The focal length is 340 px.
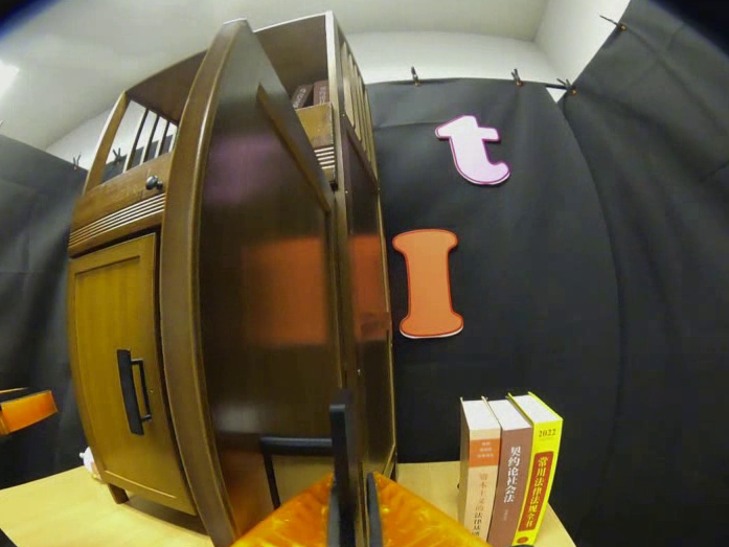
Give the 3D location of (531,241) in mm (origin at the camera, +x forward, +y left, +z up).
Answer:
(868, -475, 118)

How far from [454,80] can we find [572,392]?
1.261 m

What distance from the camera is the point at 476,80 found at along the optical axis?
1028mm

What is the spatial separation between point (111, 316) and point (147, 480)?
1.125ft

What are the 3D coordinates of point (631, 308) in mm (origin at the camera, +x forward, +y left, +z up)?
(718, -752, -74)

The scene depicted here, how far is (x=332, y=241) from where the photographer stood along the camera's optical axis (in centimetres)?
37.0

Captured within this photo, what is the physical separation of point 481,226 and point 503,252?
0.104 metres

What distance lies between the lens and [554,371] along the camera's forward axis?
77.8cm

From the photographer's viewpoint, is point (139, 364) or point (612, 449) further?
point (612, 449)

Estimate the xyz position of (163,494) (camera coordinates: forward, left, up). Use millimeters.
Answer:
(377, 351, -419)

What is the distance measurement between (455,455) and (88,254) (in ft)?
3.469

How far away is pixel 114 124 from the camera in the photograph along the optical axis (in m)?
0.630

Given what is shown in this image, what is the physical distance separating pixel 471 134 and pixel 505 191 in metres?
0.254

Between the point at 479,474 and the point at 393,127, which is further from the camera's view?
the point at 393,127

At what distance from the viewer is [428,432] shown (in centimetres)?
81.4

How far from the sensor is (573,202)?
2.819 feet

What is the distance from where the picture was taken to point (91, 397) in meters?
0.434

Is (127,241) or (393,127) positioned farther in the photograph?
(393,127)

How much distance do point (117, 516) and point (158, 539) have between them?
15.4 centimetres

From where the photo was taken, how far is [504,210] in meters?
0.902

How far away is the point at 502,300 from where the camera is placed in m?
0.855
